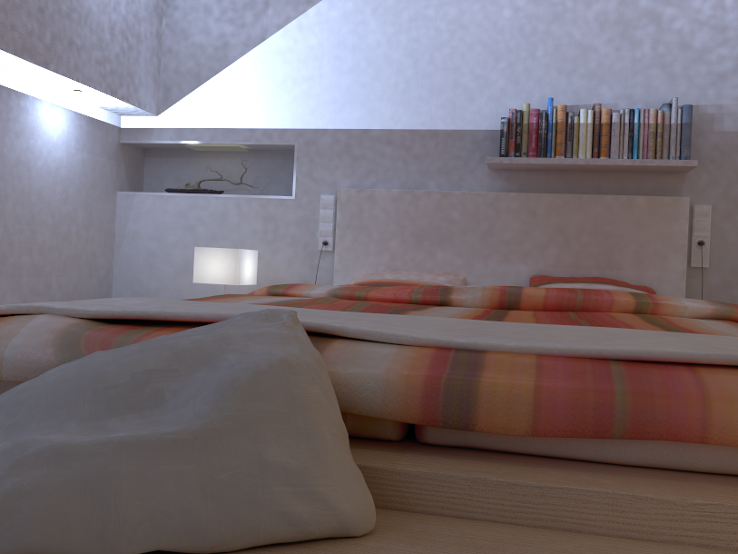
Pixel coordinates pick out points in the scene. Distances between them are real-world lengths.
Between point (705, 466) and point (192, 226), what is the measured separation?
3.56 meters

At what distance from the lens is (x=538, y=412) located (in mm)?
1064

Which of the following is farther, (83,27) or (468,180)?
(468,180)

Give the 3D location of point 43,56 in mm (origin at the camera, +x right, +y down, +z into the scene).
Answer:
(-1364, -921, 3289)

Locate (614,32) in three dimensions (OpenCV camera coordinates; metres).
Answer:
(1.17, -1.17, 3.88)

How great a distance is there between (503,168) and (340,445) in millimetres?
3154

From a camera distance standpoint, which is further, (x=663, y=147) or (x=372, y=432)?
(x=663, y=147)

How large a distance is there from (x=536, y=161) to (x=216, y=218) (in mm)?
1691

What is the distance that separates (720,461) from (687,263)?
2.95m

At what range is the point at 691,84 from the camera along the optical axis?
3812 mm

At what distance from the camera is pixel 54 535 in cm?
76

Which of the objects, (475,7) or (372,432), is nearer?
(372,432)

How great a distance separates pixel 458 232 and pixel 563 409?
290cm

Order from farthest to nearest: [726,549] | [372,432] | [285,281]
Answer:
[285,281] > [372,432] > [726,549]

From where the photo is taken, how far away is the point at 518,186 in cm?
397

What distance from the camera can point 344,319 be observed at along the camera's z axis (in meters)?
1.46

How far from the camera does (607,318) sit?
2.27 metres

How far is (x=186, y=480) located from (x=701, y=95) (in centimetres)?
360

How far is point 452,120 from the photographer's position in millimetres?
4029

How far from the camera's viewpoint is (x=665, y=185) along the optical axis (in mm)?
3835

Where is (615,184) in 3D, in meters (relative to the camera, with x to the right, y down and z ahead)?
(1.17, -0.44, 3.88)

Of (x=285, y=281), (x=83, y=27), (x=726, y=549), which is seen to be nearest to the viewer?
(x=726, y=549)

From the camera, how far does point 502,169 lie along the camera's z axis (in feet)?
13.1
